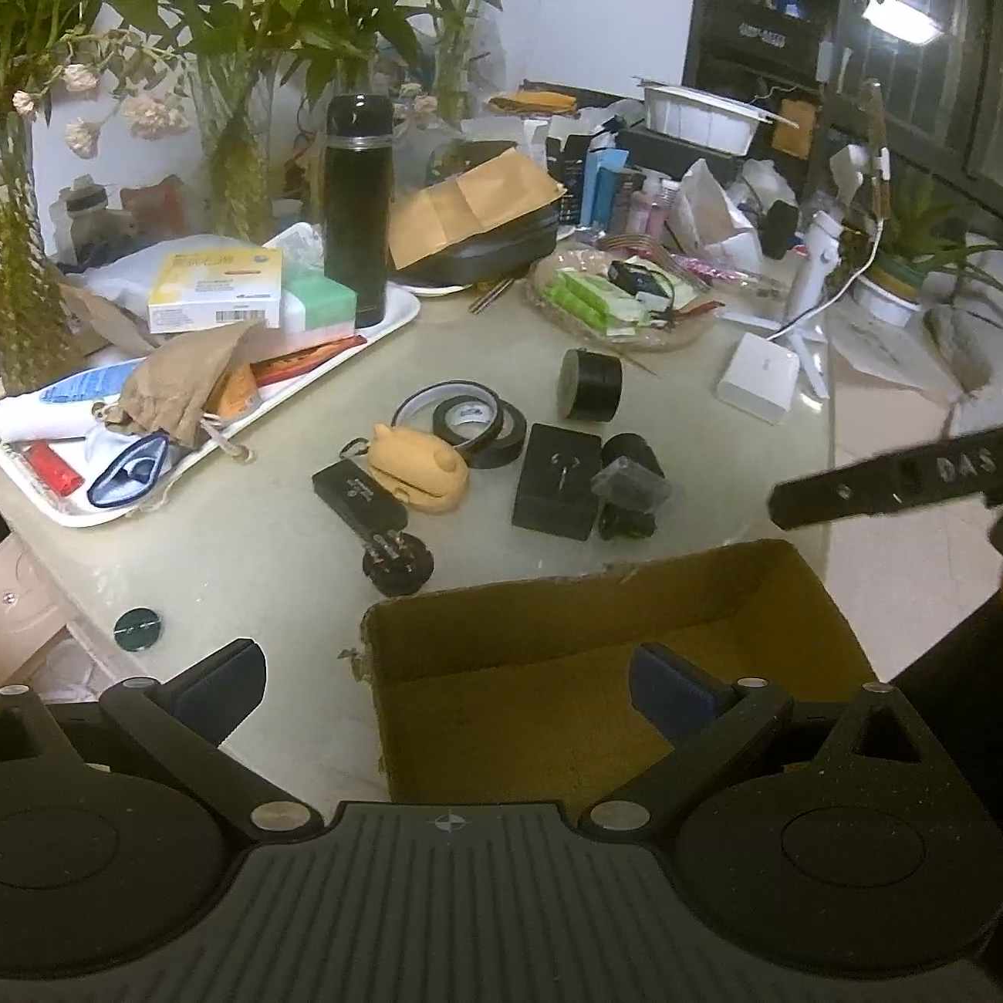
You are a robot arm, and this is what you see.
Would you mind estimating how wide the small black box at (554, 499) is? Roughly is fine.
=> About 46 mm.
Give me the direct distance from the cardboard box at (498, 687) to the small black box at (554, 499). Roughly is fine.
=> About 130 mm.
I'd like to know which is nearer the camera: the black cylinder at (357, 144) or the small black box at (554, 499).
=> The small black box.
